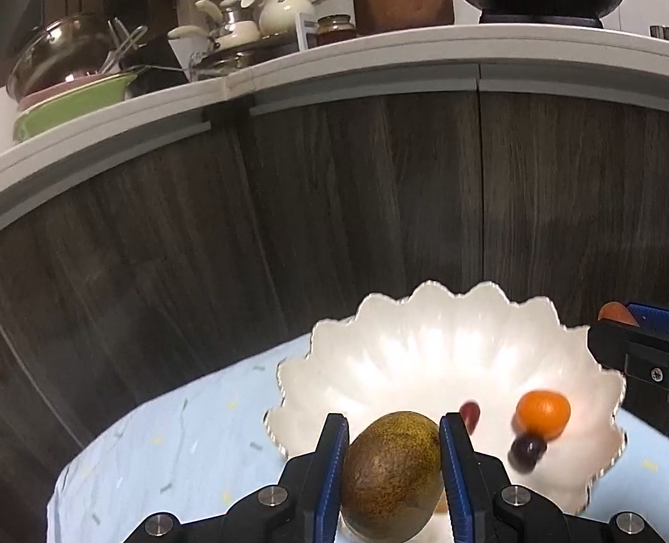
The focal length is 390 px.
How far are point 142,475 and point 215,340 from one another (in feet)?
1.002

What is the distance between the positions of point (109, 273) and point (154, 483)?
0.879 ft

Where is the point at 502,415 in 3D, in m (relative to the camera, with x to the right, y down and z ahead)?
(0.146, 0.125, 0.296)

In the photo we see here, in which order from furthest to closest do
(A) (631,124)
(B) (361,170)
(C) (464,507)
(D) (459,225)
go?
(B) (361,170)
(D) (459,225)
(A) (631,124)
(C) (464,507)

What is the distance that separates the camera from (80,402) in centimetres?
40.0

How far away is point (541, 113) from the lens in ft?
1.140

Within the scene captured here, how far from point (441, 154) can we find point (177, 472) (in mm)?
452

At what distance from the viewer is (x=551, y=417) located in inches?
9.58

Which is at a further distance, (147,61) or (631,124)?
(147,61)

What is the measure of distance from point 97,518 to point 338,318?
1.629 feet

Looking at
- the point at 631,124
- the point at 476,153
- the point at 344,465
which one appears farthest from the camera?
the point at 476,153

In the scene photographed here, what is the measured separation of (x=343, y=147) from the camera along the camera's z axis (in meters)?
0.503

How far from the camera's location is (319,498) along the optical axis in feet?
0.247

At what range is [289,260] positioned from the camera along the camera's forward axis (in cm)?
66.7

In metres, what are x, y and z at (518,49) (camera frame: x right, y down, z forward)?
(0.172, -0.235, 0.311)

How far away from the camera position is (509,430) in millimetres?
280

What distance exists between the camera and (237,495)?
0.282 metres

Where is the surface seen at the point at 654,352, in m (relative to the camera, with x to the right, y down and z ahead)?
(0.106, 0.024, 0.092)

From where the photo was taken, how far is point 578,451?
223 millimetres

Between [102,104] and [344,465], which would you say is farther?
[102,104]

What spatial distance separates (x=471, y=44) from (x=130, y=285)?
49.8 centimetres

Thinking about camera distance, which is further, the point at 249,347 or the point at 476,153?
the point at 249,347

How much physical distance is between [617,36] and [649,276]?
0.929 ft
